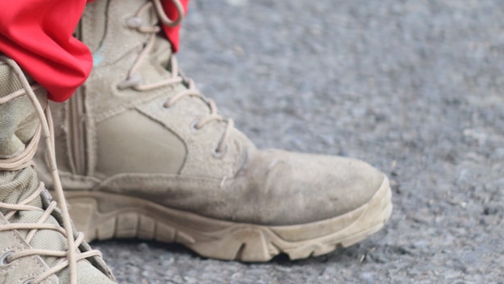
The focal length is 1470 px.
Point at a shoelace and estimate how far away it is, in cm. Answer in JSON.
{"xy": [10, 208], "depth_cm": 102.9}
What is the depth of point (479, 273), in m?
1.216
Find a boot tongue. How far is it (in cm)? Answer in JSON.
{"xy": [5, 140], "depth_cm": 100.6}
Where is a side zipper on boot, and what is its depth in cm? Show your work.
Location: (76, 133)
Edge pixels: (75, 92), (79, 175)
Apparent size = √((79 − 75)² + (175 − 92)²) = 83 px
Real size ≈ 6.9 cm
Distance = focal length × real size ÷ apparent size = 1470 × 6.9 ÷ 83 = 122.2 cm
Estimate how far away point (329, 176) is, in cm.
123.2
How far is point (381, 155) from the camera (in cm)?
147.1
